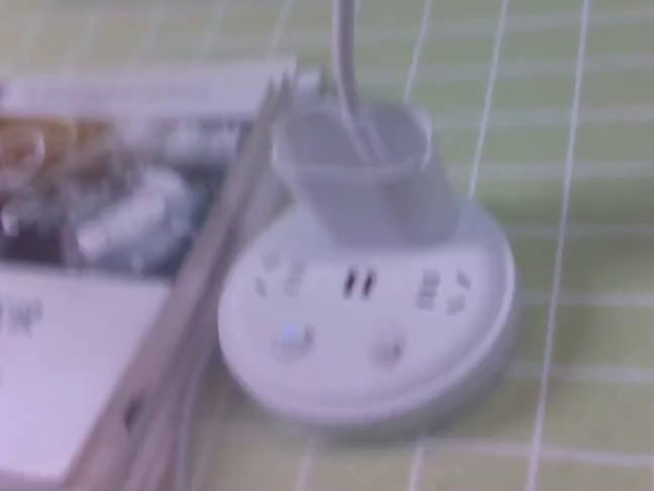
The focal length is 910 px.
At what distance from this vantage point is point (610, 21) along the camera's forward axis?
505 mm

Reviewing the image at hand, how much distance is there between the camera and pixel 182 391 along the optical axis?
0.42m

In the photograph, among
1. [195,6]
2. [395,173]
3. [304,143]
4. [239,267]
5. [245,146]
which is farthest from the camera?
[195,6]

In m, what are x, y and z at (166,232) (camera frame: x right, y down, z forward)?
(-0.074, -0.006, 0.448)

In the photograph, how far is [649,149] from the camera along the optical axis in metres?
0.44

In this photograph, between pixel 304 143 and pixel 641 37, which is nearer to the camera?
pixel 304 143

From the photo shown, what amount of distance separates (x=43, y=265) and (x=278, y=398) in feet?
0.48

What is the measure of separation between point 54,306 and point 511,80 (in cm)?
25.9

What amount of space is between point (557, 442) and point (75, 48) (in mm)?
443

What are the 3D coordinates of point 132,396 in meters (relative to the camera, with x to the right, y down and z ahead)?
(-0.081, 0.064, 0.404)

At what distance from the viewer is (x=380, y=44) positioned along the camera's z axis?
1.814 feet

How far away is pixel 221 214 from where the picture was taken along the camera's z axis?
455mm

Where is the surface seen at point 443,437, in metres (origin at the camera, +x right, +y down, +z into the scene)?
(0.048, 0.080, 0.378)

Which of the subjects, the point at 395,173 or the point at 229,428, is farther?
the point at 229,428

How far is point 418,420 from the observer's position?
0.37 m

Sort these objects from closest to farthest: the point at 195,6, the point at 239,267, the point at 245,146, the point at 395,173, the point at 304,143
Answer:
1. the point at 395,173
2. the point at 304,143
3. the point at 239,267
4. the point at 245,146
5. the point at 195,6

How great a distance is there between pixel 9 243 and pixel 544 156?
26.7 centimetres

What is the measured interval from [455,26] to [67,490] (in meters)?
0.33

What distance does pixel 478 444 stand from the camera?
1.216 ft

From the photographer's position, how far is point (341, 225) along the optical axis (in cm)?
40.4

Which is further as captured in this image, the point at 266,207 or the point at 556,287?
the point at 266,207

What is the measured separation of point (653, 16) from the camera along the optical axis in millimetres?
497

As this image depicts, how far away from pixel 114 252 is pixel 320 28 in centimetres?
21.9
